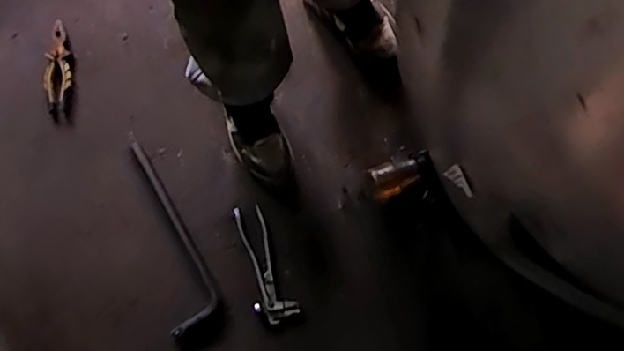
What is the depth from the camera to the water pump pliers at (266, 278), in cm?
116.1
